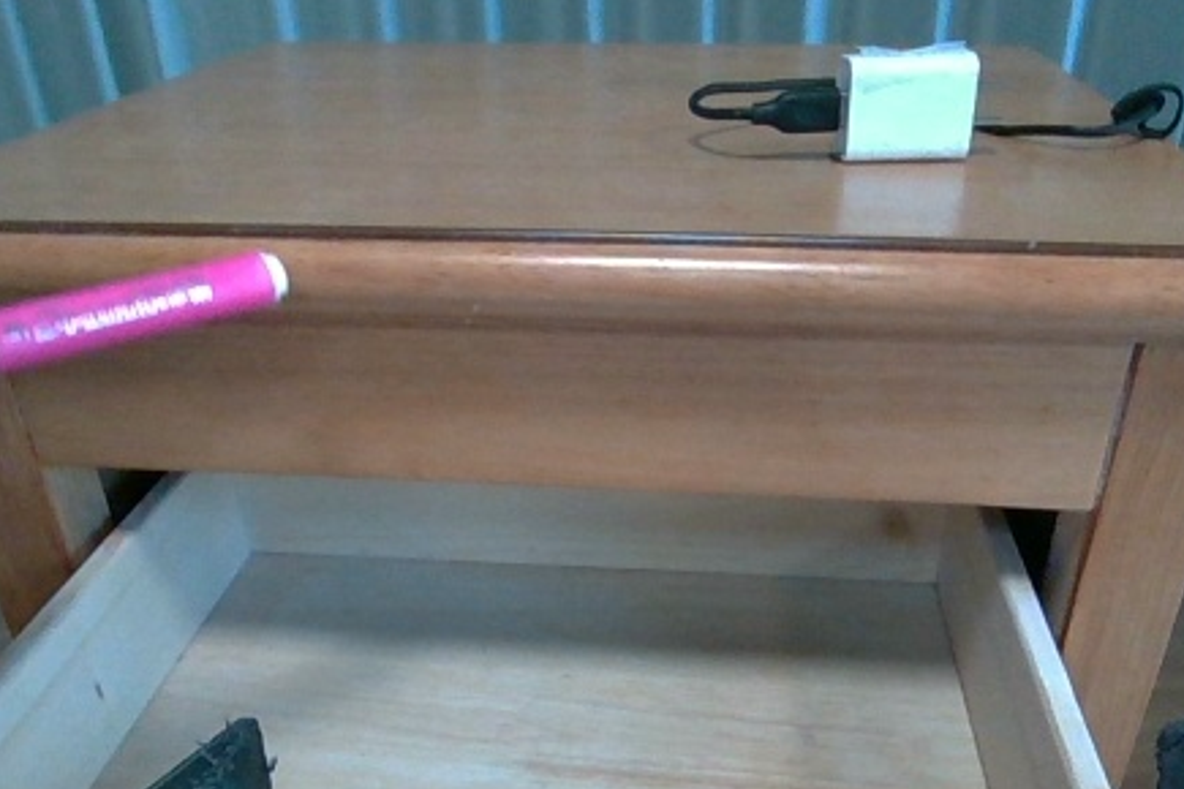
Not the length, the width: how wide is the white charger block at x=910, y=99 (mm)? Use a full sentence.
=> Side to side, the width of the white charger block at x=910, y=99 is about 47 mm.
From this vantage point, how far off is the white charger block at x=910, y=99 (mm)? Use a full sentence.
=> The white charger block at x=910, y=99 appears at a camera distance of 380 mm.
